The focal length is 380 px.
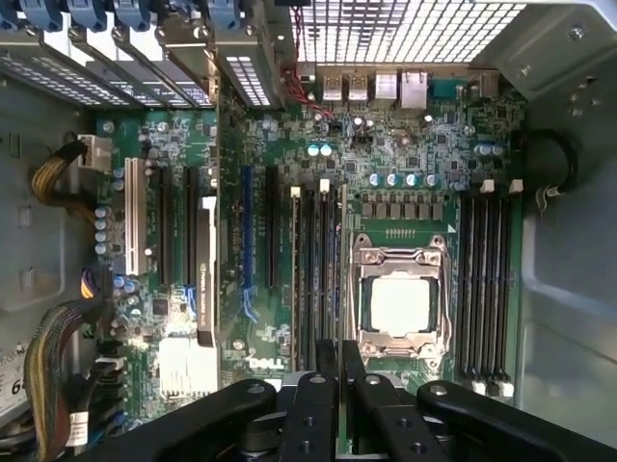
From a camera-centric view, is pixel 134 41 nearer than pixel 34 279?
Yes

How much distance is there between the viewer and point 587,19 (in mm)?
152

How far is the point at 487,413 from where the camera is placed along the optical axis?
89 millimetres

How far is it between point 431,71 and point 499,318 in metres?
0.184

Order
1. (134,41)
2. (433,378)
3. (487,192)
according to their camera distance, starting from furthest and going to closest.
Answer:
(433,378), (487,192), (134,41)

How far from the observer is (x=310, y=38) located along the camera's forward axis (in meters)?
0.207

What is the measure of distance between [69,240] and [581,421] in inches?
13.69

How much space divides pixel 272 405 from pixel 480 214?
0.766 feet

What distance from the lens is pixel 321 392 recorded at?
0.330ft

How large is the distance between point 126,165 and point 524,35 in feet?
0.846

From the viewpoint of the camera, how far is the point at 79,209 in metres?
0.274

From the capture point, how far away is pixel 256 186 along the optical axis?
286mm

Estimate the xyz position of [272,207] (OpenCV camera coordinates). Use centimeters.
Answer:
(-2.6, -2.1, 28.3)

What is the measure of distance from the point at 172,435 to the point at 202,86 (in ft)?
0.660

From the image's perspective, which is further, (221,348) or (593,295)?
(221,348)

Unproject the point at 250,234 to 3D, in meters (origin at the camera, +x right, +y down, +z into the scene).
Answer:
(-0.044, -0.001, 0.287)

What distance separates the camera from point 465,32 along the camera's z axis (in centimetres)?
19.8

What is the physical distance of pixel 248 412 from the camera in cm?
9.3

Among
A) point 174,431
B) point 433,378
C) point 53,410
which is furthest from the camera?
point 433,378

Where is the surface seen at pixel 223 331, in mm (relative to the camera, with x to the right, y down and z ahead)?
(-52, 60, 235)

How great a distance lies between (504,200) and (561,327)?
0.306ft

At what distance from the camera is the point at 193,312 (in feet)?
0.957

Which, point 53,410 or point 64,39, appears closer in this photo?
point 64,39
